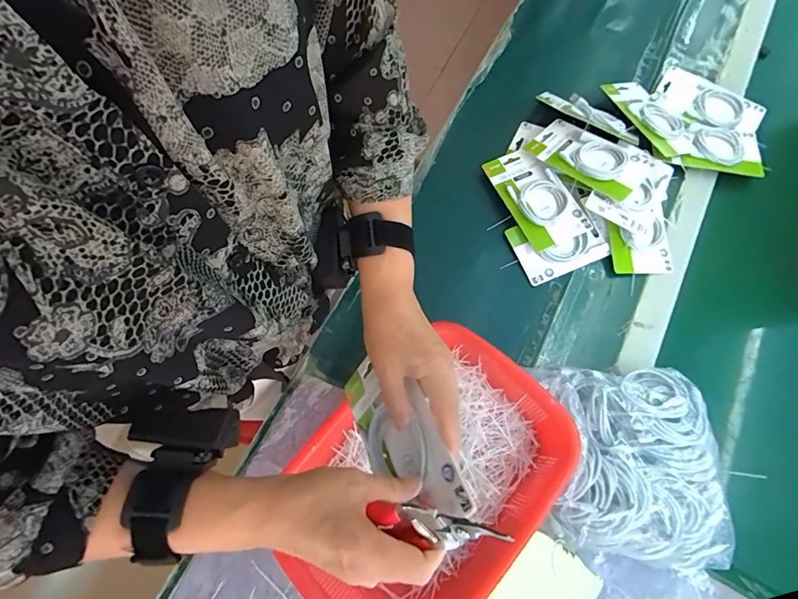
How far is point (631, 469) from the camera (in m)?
0.469
